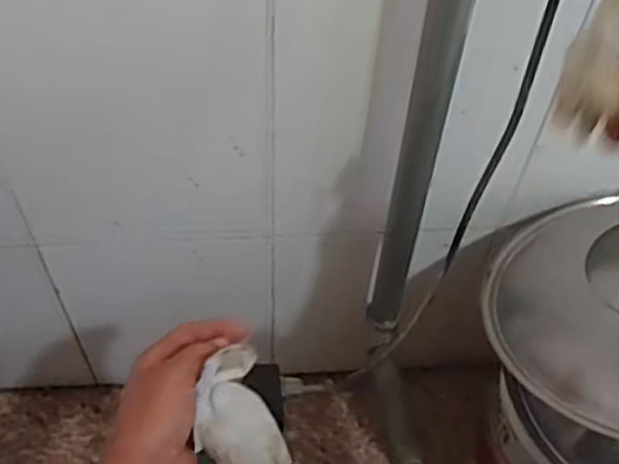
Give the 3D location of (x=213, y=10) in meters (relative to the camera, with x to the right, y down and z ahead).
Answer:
(-0.074, -0.166, 0.578)

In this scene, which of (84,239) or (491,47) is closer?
(491,47)

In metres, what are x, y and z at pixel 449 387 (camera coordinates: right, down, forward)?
(0.189, 0.212, 0.968)

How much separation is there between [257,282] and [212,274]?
53 mm

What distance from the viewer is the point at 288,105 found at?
636mm

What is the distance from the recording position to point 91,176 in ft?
2.396

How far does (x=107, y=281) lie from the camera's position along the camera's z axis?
2.739 feet

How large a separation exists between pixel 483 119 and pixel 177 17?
28.1cm

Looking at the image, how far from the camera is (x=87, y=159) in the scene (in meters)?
0.715

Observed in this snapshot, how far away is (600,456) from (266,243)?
0.400 metres

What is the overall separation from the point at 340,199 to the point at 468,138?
0.139m

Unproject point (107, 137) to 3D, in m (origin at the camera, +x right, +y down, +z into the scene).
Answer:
(-0.190, -0.086, 0.695)

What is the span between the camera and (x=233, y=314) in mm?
870

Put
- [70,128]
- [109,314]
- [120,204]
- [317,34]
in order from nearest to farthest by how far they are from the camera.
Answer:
[317,34], [70,128], [120,204], [109,314]

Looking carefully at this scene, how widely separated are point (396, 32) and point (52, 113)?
12.15 inches

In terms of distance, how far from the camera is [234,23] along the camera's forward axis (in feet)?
1.921

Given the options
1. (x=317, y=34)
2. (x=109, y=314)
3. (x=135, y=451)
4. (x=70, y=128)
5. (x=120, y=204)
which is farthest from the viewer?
(x=109, y=314)

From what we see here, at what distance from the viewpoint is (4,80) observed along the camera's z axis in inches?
24.35

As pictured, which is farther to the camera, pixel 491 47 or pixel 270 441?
pixel 491 47

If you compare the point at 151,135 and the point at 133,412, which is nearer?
the point at 133,412

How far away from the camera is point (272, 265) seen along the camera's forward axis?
82.9 cm

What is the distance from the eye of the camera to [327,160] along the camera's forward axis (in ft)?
2.273

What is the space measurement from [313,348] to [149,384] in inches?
23.34
